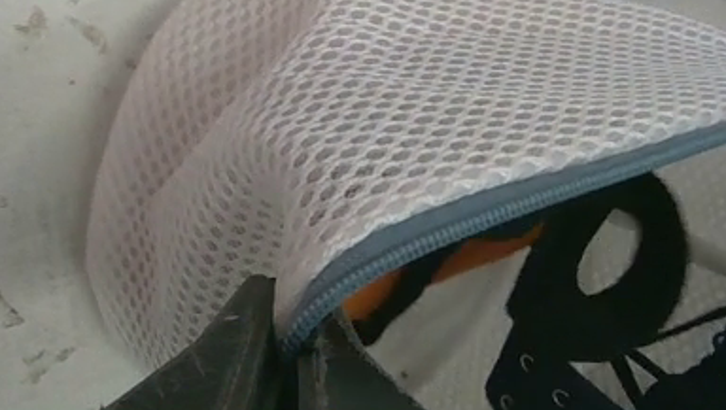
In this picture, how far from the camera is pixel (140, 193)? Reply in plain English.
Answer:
0.199m from the camera.
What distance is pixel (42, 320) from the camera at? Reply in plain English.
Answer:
Depth: 0.213m.
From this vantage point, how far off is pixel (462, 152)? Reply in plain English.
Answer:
About 0.127m.
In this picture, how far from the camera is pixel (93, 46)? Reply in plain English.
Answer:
0.212m or so.
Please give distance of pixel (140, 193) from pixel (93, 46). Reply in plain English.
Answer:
0.044m
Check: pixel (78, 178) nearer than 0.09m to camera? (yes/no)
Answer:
no
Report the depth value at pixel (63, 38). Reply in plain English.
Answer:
0.206m.
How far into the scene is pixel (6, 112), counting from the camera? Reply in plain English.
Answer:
The camera is 0.198m from pixel (6, 112).
